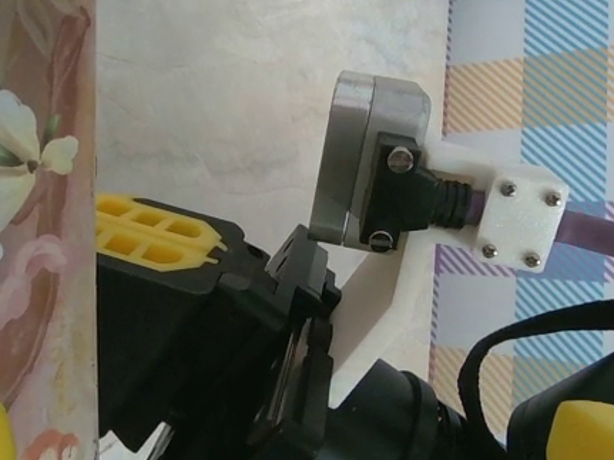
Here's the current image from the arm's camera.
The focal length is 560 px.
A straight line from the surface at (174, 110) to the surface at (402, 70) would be 32.4 centimeters long.
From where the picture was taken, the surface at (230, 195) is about 30.1 centimeters away.
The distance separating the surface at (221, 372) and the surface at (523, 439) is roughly 8.4 centimeters.
